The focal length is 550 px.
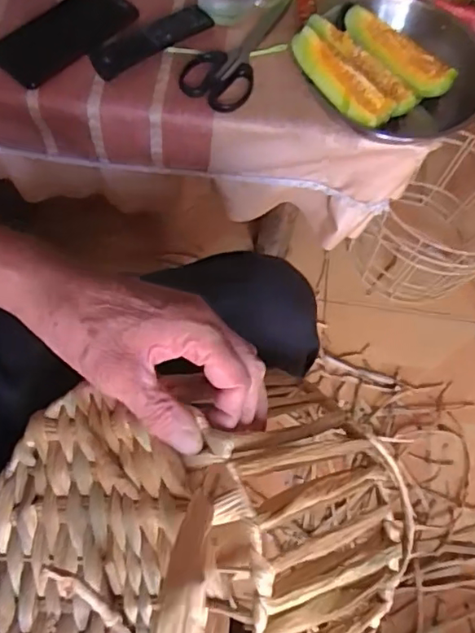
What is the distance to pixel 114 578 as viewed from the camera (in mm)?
336

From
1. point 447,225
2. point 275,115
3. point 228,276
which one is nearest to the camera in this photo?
point 228,276

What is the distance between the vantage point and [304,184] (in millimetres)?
675

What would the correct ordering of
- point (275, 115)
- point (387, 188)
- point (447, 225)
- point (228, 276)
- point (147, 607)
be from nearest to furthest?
point (147, 607) → point (228, 276) → point (275, 115) → point (387, 188) → point (447, 225)

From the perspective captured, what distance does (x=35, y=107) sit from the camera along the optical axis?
0.598m

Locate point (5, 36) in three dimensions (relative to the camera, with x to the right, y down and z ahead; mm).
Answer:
(-262, -316, 612)

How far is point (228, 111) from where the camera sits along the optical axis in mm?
588

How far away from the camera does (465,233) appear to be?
3.505ft

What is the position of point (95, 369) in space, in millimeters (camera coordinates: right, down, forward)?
(-77, 29, 298)

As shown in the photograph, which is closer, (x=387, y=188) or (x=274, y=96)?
(x=274, y=96)

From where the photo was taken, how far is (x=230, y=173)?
0.660 m

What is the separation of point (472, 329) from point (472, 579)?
1.332 feet

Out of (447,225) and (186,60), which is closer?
(186,60)

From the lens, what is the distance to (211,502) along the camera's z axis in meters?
0.302

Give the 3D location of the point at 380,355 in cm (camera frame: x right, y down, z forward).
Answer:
(24.4, 6.7, 96.6)

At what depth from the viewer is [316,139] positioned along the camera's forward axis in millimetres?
602

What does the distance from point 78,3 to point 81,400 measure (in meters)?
0.492

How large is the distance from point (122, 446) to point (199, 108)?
397 millimetres

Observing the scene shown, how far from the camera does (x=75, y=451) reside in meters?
0.369

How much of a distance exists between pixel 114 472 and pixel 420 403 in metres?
0.708

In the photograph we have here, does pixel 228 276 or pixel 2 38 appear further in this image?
pixel 2 38

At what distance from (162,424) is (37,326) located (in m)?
0.088

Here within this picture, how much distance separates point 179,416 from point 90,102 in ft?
1.363
